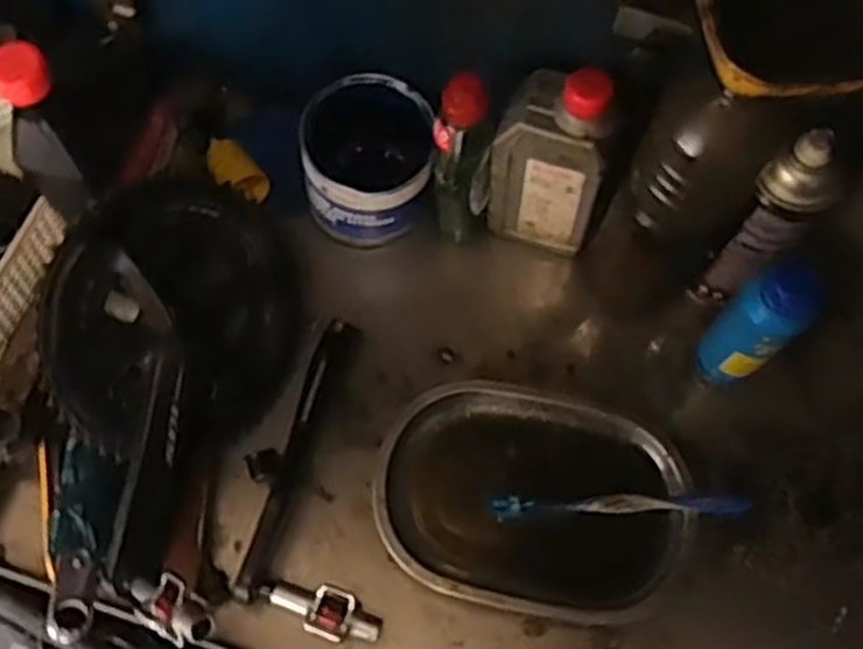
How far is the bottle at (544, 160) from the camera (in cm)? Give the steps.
Edge pixels: (589, 66), (535, 245)
Physical span across the line of sight ≈ 13.8 cm
Apparent span = √((589 − 535)² + (245 − 66)²) = 187 px
Focal length ≈ 870 px
Distance = focal length × physical span ÷ apparent span = 870 × 13.8 ÷ 187 = 64.2 cm
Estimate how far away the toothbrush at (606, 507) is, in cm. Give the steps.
Edge pixels: (491, 508), (752, 505)
Physical span across the line of sight ≈ 18.5 cm
Apparent span = √((752 − 491)² + (508 − 505)²) = 261 px
Distance = focal length × physical span ÷ apparent span = 870 × 18.5 ÷ 261 = 61.7 cm
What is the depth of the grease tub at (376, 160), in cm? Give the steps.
Edge pixels: (367, 72), (367, 247)
Physical span across the line of sight ≈ 14.1 cm
Apparent span = 247 − 72 = 175 px
Distance = focal length × physical span ÷ apparent span = 870 × 14.1 ÷ 175 = 70.1 cm
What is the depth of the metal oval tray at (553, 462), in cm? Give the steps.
Edge pixels: (375, 518), (696, 518)
Physical span across the line of sight ≈ 22.8 cm
Apparent span = 696 − 375 = 321 px
Distance = focal length × physical span ÷ apparent span = 870 × 22.8 ÷ 321 = 61.8 cm
